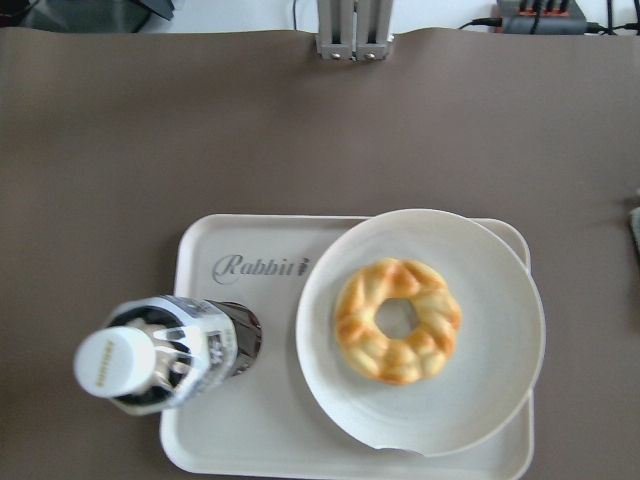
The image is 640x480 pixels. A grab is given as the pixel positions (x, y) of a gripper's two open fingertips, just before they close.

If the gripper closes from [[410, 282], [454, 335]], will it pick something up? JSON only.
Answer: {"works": false, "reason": "too_narrow"}

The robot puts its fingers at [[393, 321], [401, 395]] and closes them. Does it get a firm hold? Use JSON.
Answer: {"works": true}

